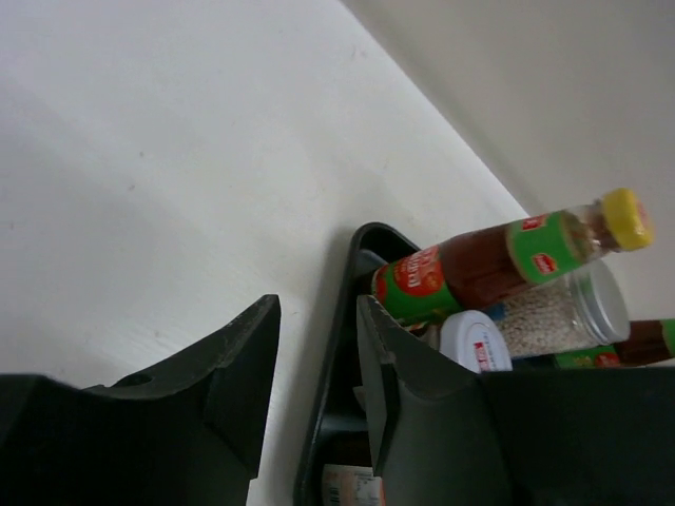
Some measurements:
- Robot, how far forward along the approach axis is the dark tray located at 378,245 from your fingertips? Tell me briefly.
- 15.1 cm along the approach axis.
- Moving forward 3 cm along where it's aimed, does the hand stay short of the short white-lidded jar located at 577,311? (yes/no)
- Yes
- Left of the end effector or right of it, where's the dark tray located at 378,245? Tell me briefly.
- Right, as far as I can tell.
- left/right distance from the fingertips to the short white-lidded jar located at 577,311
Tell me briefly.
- My estimate is 16.3 cm to the right.
